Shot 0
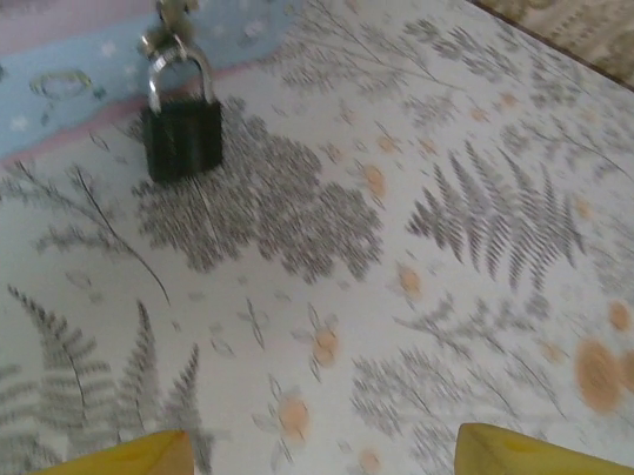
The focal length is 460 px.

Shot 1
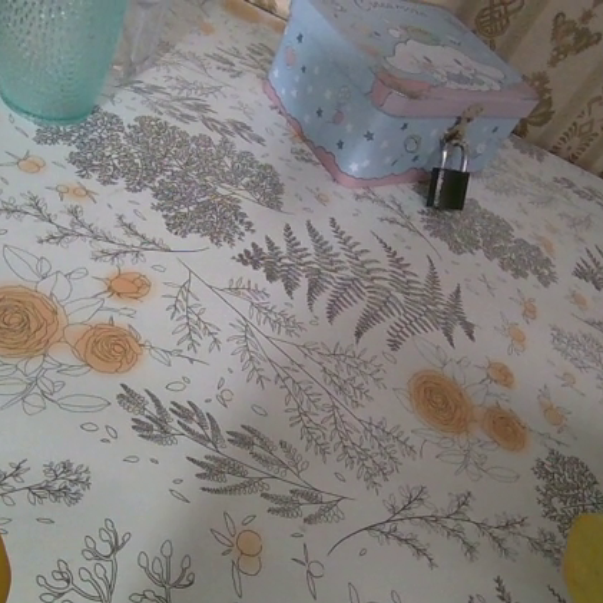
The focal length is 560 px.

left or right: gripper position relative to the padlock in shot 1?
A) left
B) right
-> A) left
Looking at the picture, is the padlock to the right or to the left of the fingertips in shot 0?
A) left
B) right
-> A) left
